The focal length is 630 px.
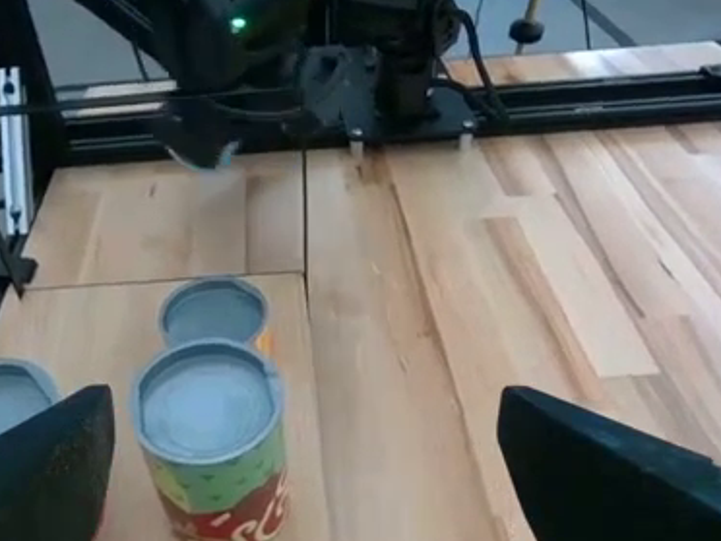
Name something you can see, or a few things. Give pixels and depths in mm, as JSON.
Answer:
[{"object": "cans", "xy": [210, 441], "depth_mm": 246}]

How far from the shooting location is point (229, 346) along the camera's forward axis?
10.81 inches

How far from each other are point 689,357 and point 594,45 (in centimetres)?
267.5

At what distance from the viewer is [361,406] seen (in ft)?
1.34

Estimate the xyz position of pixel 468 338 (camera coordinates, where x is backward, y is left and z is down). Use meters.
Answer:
(-0.459, -0.073, 0.048)

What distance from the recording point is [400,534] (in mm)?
346

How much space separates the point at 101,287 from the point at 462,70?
1.541 feet

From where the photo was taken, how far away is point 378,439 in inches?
15.43

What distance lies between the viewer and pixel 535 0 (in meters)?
1.29

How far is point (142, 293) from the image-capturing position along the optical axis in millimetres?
457

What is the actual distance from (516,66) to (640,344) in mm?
417

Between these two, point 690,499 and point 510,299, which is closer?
point 690,499

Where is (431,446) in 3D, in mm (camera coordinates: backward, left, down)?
(-390, -42, 107)

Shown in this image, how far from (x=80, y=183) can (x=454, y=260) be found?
36.4cm

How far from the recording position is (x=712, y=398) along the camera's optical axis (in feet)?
1.41

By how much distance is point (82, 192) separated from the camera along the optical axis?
58.2 centimetres

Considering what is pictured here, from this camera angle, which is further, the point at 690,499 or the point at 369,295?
the point at 369,295

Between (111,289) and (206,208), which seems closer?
(111,289)
